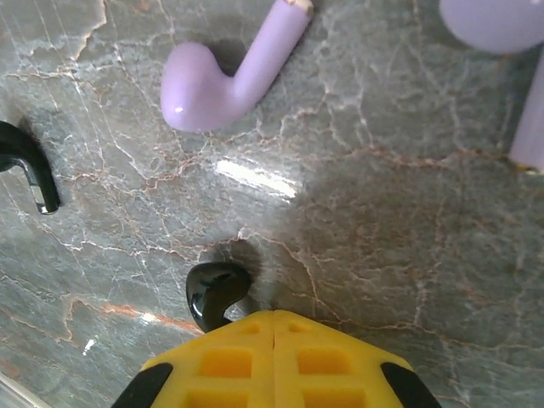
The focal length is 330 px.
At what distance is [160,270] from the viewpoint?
0.348 ft

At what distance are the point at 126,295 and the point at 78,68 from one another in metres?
0.080

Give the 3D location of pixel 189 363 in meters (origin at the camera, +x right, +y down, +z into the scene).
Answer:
(-0.016, 0.031, 0.064)

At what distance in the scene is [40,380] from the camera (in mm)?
230

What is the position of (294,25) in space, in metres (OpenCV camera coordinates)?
(0.003, -0.028, 0.052)

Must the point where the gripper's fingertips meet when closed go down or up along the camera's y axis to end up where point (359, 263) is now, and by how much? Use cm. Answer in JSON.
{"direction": "up", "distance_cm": 2.2}

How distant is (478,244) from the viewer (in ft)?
0.194

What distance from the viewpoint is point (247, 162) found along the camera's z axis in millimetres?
73

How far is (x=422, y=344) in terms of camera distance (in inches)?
2.94

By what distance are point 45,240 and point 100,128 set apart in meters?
0.072

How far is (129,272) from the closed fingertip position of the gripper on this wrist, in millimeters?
56

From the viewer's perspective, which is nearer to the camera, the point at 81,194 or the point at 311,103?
the point at 311,103

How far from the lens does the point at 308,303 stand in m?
0.084

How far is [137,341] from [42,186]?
7.2 cm

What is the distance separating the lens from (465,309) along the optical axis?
0.066 meters

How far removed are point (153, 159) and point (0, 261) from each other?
136mm

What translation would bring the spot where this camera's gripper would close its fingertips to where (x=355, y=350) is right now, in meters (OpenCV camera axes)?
(0.016, -0.004, -0.025)

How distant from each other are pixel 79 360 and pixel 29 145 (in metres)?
0.132

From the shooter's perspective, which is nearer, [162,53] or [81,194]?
[162,53]

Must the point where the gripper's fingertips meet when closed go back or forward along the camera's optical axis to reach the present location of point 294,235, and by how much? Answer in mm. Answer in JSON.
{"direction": "back", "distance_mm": 17}

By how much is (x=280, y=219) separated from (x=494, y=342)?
5.0 cm

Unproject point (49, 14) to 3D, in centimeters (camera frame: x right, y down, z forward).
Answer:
(-5.4, -4.4, 7.8)

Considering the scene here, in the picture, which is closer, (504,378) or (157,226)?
(504,378)

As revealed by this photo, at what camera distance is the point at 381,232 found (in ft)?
0.218

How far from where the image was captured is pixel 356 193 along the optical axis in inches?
2.56
